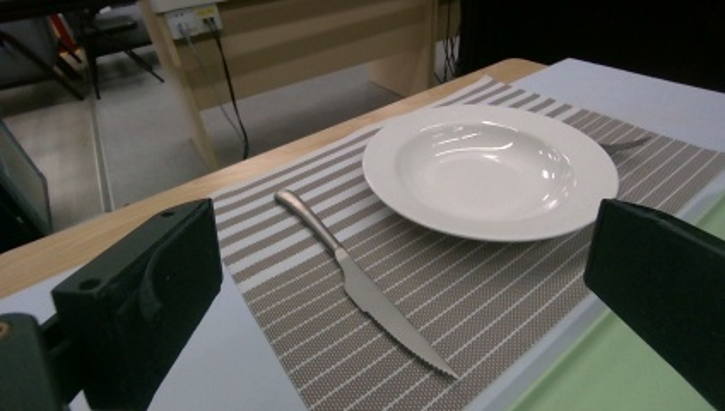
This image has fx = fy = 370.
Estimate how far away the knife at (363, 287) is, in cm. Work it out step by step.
Physical span ≈ 2.1 cm
Endpoints: (350, 299), (372, 280)
Apparent span = √((372 - 350)² + (299 - 280)²) = 29 px
Depth = focal length × physical span / apparent span = 370 × 2.1 / 29 = 26.8 cm
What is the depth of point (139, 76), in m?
2.942
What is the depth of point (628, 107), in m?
0.453
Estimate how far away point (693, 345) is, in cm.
6.8
